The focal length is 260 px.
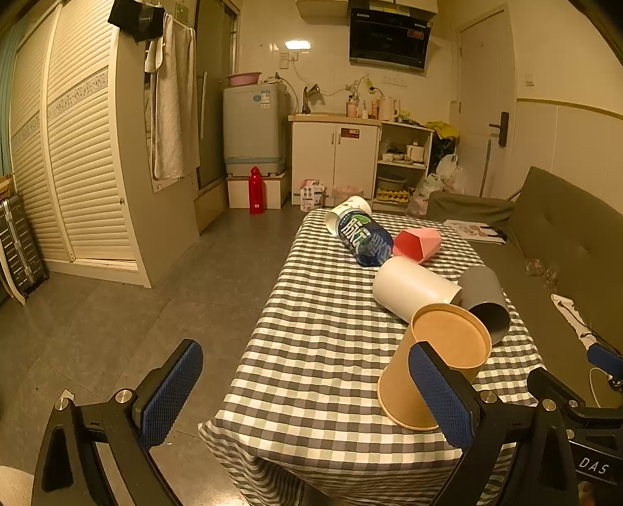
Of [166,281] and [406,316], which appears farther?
[166,281]

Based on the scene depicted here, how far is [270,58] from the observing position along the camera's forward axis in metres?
1.956

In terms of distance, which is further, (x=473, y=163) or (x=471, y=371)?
(x=473, y=163)

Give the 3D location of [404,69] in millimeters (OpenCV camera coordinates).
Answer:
(914, -1809, 1883)

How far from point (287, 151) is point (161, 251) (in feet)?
4.678

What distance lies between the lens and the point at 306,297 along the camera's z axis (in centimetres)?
34.2

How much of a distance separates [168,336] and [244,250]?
2.463ft

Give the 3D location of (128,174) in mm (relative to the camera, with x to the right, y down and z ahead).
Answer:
(-817, -370, 890)

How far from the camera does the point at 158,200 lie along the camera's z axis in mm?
1156

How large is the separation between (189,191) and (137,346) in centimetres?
103.6

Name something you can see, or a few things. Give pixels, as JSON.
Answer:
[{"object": "louvred wardrobe", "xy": [66, 173]}]

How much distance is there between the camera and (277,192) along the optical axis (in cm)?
210.6

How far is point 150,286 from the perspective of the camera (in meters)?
1.130

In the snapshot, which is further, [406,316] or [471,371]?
[406,316]

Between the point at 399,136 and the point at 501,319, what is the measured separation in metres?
2.241

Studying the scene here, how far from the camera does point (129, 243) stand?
1.048 metres

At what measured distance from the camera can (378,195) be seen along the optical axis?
218.8 centimetres

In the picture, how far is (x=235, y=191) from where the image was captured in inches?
82.91
